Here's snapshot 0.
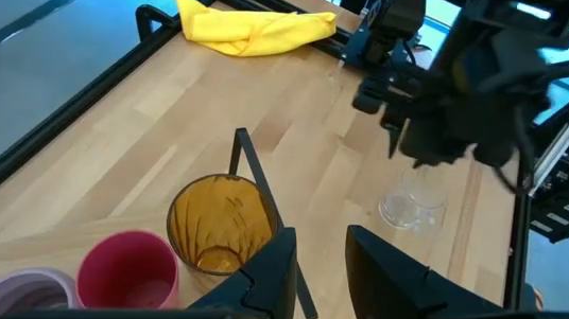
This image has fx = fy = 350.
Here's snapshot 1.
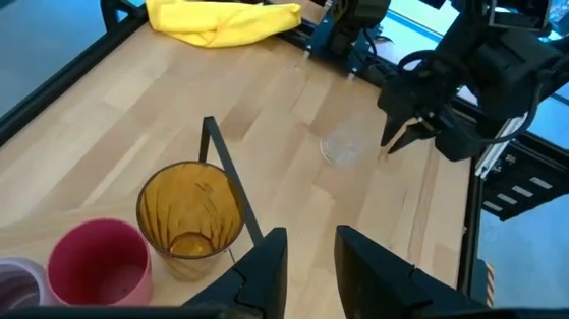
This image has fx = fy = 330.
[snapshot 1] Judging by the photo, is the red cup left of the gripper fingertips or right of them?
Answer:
left
